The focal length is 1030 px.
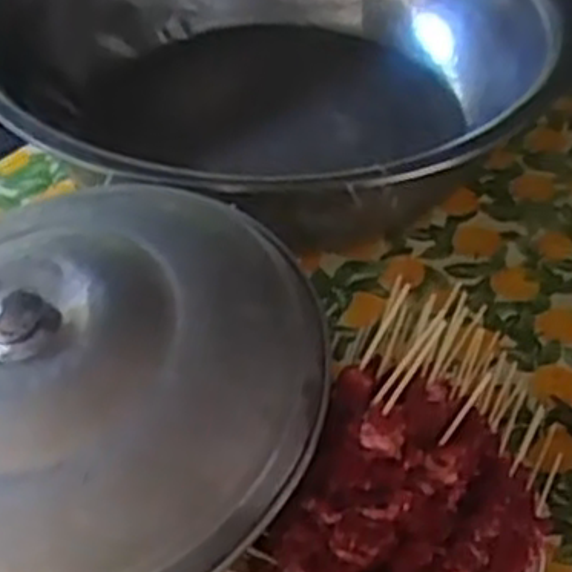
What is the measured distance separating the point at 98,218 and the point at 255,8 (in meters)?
0.618

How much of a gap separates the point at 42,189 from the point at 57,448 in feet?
1.803

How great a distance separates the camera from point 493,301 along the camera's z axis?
98.2cm

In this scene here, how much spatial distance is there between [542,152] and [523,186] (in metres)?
0.071

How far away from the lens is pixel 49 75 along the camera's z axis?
3.828 ft

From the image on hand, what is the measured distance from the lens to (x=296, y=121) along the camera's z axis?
1215mm

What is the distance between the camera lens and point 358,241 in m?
1.028

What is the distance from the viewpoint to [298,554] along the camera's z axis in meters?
0.677

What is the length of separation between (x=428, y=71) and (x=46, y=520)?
0.807 metres

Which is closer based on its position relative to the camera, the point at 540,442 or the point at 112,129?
the point at 540,442

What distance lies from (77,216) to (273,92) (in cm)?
54.1

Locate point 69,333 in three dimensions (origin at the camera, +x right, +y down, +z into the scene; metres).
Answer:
(-0.138, 0.031, 0.671)

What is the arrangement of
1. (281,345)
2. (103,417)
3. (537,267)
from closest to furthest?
(103,417) → (281,345) → (537,267)

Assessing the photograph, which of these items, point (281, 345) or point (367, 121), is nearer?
point (281, 345)

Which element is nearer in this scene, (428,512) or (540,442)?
(428,512)

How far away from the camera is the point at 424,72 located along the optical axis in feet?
4.096

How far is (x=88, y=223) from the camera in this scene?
75.7 centimetres

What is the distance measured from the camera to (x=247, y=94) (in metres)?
1.256

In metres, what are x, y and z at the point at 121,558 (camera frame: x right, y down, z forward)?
(-0.100, 0.165, 0.618)

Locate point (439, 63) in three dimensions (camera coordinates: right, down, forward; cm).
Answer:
(18.2, -26.1, 123.6)

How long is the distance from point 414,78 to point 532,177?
0.205 meters

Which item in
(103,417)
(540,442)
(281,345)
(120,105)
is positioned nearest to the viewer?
(103,417)

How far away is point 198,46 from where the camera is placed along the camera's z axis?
130.1cm
